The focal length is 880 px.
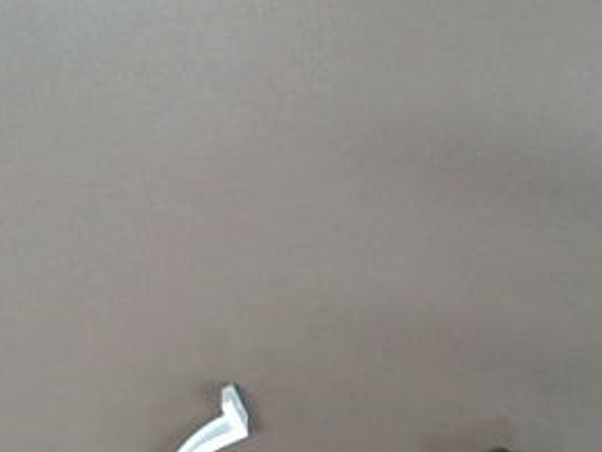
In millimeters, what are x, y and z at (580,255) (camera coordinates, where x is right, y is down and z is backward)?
(164, 18, -517)

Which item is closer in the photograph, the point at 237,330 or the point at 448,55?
the point at 448,55

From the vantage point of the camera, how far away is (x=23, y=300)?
0.53 metres

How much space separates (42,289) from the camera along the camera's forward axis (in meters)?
0.53

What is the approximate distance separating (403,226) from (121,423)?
0.21 metres

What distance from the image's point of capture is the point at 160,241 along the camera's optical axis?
0.52 metres

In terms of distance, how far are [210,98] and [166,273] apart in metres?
0.11

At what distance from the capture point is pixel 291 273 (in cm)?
52.3

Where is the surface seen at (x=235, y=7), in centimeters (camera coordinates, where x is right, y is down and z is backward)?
(-3.6, -11.7, -49.4)

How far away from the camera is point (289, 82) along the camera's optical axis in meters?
0.50

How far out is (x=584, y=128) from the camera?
50.2cm

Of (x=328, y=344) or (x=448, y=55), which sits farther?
(x=328, y=344)

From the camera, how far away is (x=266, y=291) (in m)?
0.53

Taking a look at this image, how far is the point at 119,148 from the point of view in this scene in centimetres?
51.0

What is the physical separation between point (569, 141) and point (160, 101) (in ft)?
0.76

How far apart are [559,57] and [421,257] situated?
0.440ft

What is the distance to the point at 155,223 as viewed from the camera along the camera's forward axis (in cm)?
51.9

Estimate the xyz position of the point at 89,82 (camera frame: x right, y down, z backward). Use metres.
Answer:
(-0.118, -0.079, -0.503)

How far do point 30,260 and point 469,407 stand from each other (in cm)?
28.1

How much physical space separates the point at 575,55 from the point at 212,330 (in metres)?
0.26
